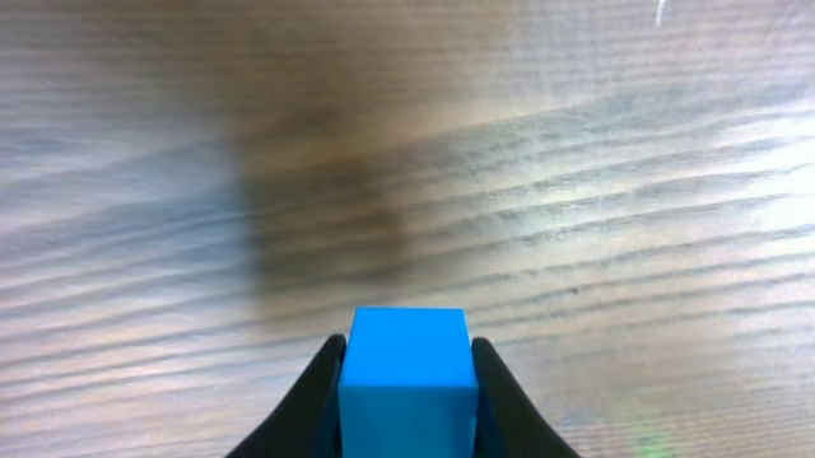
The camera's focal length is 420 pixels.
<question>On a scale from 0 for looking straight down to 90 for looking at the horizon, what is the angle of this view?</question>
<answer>22°</answer>
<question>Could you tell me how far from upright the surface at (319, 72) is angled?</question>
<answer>90°</answer>
